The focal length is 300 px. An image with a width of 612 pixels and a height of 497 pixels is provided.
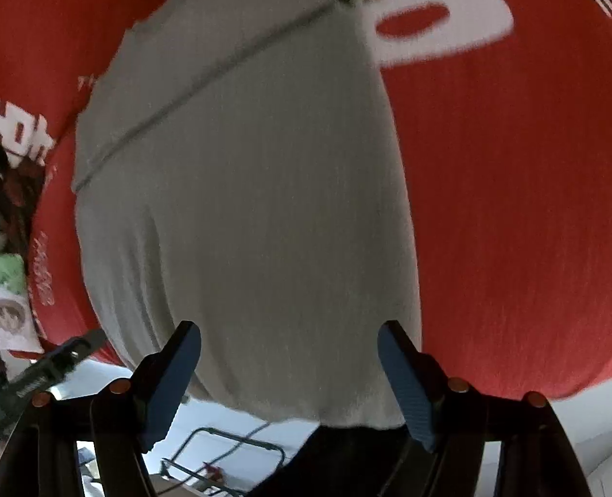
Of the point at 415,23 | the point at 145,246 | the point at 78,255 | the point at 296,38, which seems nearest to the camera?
the point at 415,23

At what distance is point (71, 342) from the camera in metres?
0.200

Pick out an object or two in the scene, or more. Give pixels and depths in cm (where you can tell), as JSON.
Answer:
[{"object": "printed cushion", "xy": [0, 287]}, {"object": "red cloth", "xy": [538, 161], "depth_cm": 10.8}]

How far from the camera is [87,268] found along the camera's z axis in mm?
309

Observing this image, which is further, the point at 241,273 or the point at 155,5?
the point at 155,5

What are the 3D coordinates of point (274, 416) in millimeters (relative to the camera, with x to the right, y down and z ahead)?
(-23, 132, 208)

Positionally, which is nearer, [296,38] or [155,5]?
[296,38]

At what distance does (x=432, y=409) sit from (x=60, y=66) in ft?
1.917

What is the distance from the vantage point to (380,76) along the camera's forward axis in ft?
0.438

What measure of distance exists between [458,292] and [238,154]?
14.9 centimetres

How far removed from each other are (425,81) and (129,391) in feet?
0.566

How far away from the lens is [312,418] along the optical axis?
0.190 metres

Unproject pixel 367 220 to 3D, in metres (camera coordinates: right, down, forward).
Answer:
(0.030, -0.013, 0.144)

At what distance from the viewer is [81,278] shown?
0.387 meters

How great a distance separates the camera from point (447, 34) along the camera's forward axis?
113 mm

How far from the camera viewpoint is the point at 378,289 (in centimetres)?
14.6

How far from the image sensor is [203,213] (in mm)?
192

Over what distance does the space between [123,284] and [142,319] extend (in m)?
0.041
